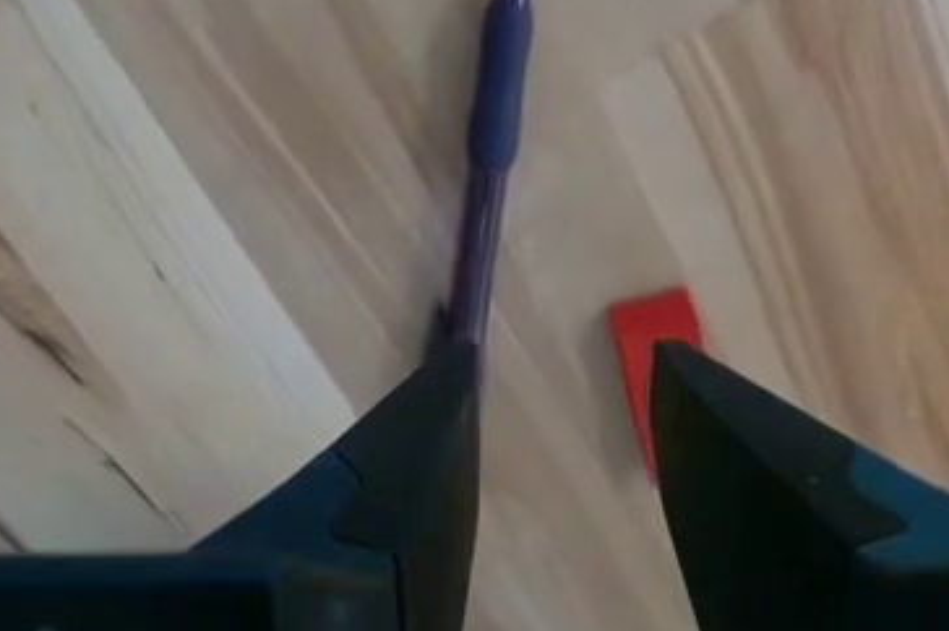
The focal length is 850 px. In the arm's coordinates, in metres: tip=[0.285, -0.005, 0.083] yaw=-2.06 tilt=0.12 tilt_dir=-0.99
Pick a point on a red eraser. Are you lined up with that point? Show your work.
Red eraser: pixel (655, 319)
Spot straight below the gripper: (518, 211)
Offset right in the image: about 0.033 m
Offset up in the image: about -0.029 m
Image right, in the arm's axes = (cos(yaw), sin(yaw)) = (cos(-2.06), sin(-2.06)) = (-0.470, -0.883)
Image up, in the arm's axes = (-sin(yaw), cos(yaw)) = (0.883, -0.470)
Move = offset right * image right + offset up * image up = 0.033 * (-0.470, -0.883) + (-0.029) * (0.883, -0.470) = (-0.041, -0.016) m
Goal = tip + move = (0.285, -0.005) + (-0.041, -0.016) = (0.244, -0.021) m
Distance to move = sqrt((-0.041)^2 + (-0.016)^2) = 0.044 m
Lined up (within 0.02 m)? 0.044 >= 0.02, so no
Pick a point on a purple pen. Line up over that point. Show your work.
Purple pen: pixel (507, 35)
Spot straight below the gripper: (518, 211)
Offset right in the image: about -0.003 m
Offset up in the image: about 0.040 m
Image right, in the arm's axes = (cos(yaw), sin(yaw)) = (cos(-2.06), sin(-2.06)) = (-0.470, -0.883)
Image up, in the arm's axes = (-sin(yaw), cos(yaw)) = (0.883, -0.470)
Move = offset right * image right + offset up * image up = -0.003 * (-0.470, -0.883) + 0.040 * (0.883, -0.470) = (0.037, -0.016) m
Goal = tip + move = (0.285, -0.005) + (0.037, -0.016) = (0.322, -0.021) m
Distance to move = sqrt(0.037^2 + (-0.016)^2) = 0.040 m
Lined up to begin with (within 0.02 m)? 0.040 >= 0.02, so no
